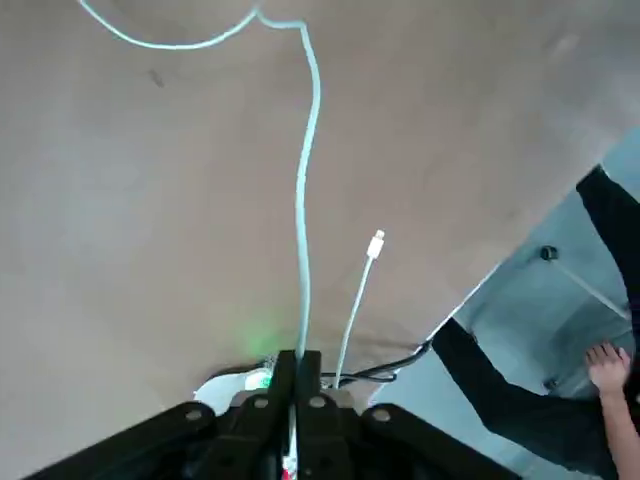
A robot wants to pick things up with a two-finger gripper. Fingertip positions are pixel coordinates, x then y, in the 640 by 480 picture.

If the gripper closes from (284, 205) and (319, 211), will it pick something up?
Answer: Yes

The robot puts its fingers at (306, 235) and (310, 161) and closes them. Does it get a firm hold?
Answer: Yes

